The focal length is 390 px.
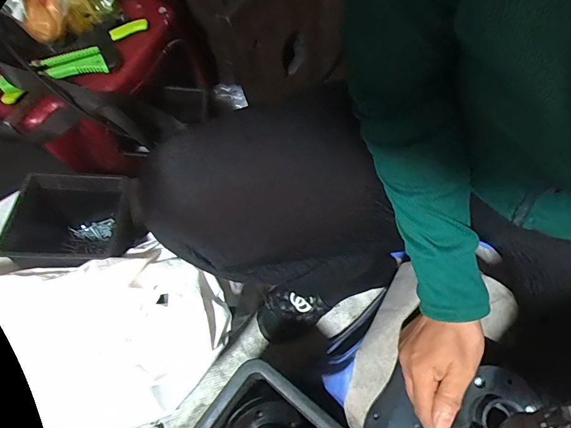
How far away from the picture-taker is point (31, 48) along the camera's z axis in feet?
1.693

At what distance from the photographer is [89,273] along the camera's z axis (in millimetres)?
445

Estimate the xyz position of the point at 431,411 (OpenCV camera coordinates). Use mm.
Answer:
(135, 183, 362)

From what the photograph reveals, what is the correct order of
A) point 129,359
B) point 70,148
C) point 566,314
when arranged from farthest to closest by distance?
point 70,148
point 129,359
point 566,314

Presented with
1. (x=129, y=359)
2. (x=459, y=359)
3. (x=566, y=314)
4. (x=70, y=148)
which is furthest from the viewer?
(x=70, y=148)

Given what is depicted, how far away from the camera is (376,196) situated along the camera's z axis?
15.31 inches

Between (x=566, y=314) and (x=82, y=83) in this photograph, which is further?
(x=82, y=83)

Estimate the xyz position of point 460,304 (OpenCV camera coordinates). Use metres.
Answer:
(0.164, 0.085, 0.365)

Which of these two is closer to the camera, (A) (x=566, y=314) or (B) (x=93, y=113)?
(A) (x=566, y=314)

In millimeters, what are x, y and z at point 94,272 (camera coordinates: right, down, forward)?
(-219, 67, 445)

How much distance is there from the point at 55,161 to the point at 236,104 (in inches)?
14.50

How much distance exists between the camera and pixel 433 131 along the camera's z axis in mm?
330

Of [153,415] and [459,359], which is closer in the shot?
[459,359]

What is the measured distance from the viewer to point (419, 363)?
37.3 centimetres

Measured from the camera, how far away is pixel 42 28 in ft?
1.684

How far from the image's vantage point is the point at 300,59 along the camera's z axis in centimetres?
74.4

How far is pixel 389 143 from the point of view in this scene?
13.59 inches

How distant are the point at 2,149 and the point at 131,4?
0.272 metres

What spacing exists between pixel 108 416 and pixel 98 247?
23.8 centimetres

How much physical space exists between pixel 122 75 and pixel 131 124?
6.5cm

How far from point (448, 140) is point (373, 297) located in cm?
44.9

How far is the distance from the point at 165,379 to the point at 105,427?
0.390 feet

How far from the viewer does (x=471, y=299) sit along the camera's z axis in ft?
1.195
